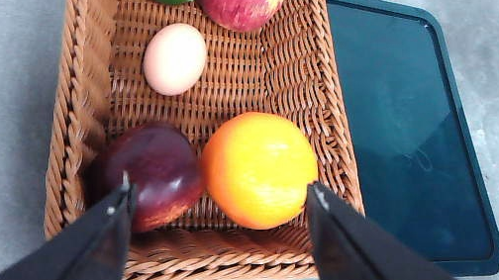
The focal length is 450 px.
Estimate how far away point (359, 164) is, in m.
0.388
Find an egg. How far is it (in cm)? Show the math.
Location: (175, 56)
Edges: (150, 84), (200, 34)
Apparent size = √((200 - 150)² + (84 - 34)²) = 71 px
Physical size ≈ 5.3 cm
Depth = focal length × physical size / apparent size = 450 × 5.3 / 71 = 33.6 cm
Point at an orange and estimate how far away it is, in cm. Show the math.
Location: (258, 163)
Edges: (223, 123), (297, 214)
Apparent size = √((297 - 223)² + (214 - 123)²) = 117 px
Physical size ≈ 7.4 cm
Depth = focal length × physical size / apparent size = 450 × 7.4 / 117 = 28.5 cm
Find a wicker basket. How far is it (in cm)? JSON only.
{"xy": [276, 69], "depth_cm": 37.3}
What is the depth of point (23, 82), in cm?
31.7
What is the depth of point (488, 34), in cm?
53.4
